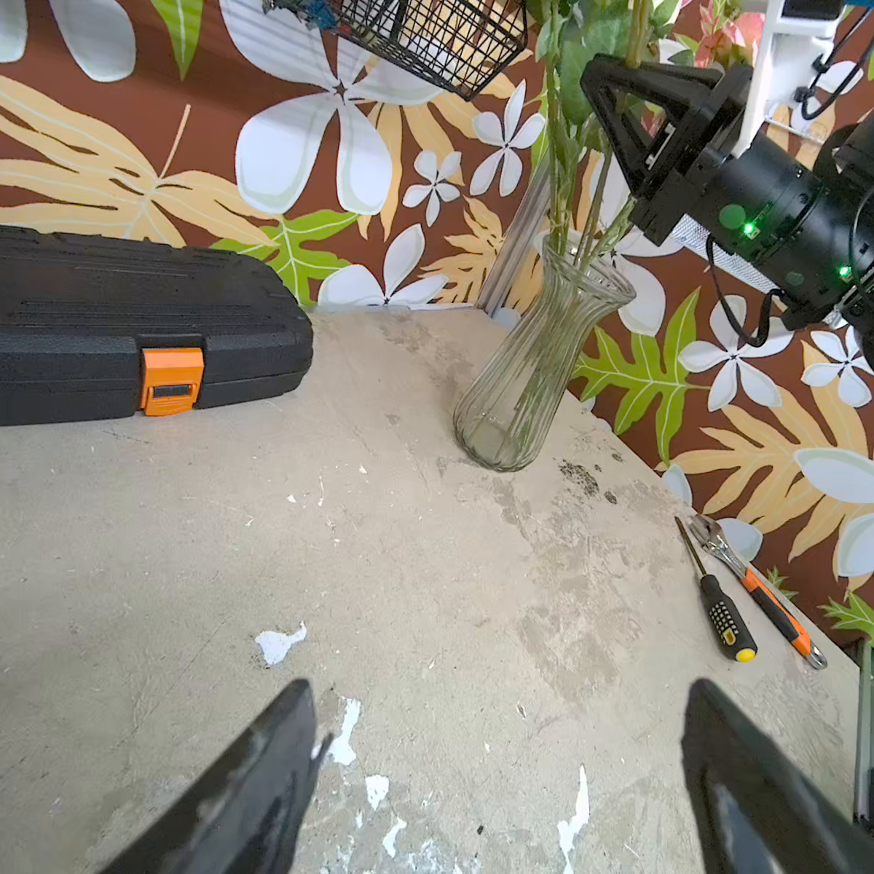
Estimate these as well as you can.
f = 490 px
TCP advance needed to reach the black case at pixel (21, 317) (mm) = 233
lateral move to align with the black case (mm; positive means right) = -292
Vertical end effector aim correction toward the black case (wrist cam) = up
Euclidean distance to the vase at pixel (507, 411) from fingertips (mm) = 405
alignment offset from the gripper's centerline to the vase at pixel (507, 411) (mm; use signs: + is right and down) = (6, 117)
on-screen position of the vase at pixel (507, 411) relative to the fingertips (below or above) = above
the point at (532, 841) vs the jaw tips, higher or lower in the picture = lower
